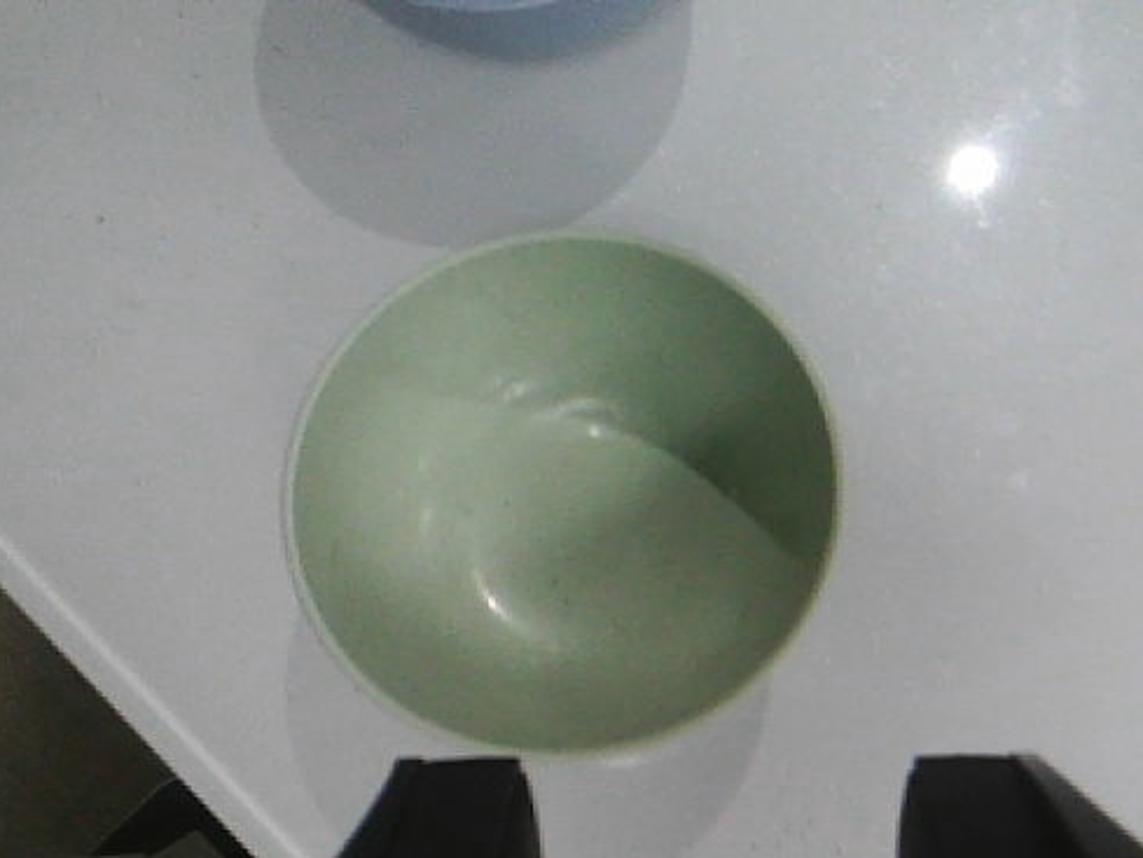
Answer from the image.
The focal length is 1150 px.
The span of the green bowl at (562, 468) from edge to edge is 13.0cm.
Along the camera's viewing axis, the green bowl at (562, 468) is 33.3cm out.
